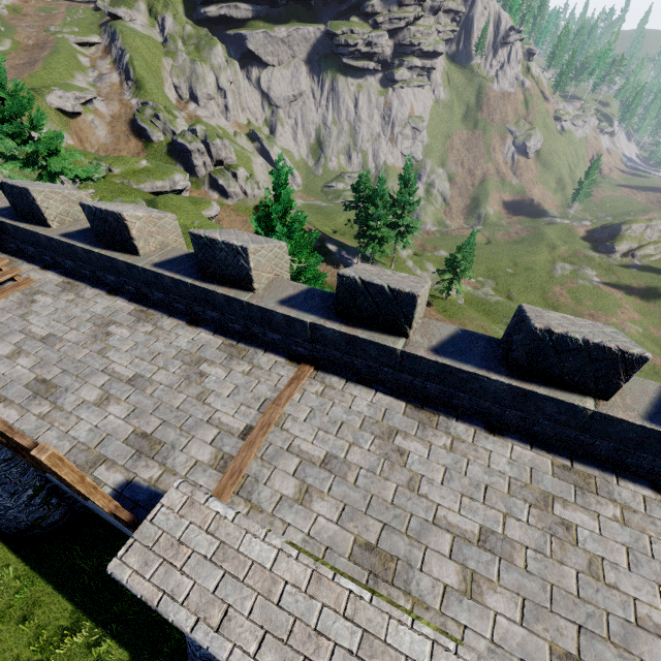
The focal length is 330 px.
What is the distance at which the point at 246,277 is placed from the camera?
6133mm

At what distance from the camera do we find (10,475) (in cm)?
960

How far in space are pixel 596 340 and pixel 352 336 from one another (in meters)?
3.27

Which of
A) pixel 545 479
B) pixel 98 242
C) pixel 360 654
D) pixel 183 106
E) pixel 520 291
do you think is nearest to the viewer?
pixel 360 654

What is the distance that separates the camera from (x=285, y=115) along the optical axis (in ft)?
234

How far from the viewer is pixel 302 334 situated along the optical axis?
6.01m

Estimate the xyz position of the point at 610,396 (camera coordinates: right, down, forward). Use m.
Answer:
(3.82, 0.89, 4.50)

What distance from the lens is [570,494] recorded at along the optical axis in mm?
4676

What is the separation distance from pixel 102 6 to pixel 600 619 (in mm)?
101990

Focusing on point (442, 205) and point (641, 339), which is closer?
point (641, 339)

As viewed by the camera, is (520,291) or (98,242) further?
(520,291)

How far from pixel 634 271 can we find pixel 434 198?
40538mm

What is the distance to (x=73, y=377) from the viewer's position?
20.1 ft

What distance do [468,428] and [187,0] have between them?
313 ft

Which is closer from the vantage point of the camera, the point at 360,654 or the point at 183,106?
the point at 360,654

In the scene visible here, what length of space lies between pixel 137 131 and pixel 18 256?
52205 millimetres

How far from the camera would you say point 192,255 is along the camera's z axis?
7.29 meters

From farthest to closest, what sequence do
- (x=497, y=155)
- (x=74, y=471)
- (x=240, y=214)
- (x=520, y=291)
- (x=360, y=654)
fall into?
(x=497, y=155) → (x=520, y=291) → (x=240, y=214) → (x=74, y=471) → (x=360, y=654)

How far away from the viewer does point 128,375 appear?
6176 mm

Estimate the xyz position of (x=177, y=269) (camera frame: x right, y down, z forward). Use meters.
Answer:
(-3.20, -1.28, 6.89)

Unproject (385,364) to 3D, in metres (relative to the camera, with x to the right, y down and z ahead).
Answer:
(0.94, 0.57, 5.62)

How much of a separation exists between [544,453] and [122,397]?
277 inches

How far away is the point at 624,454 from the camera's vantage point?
4758 millimetres
